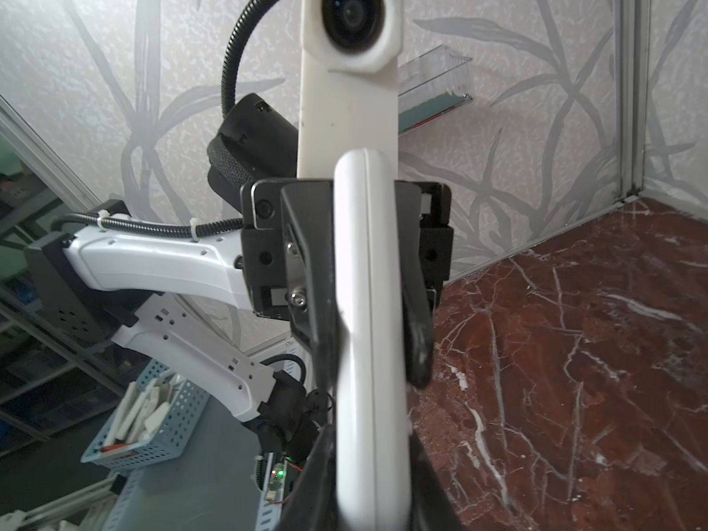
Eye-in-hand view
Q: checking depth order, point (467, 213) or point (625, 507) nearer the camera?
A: point (625, 507)
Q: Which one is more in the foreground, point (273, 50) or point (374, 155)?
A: point (374, 155)
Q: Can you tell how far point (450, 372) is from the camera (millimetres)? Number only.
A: 494
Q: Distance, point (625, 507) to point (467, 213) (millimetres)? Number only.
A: 510
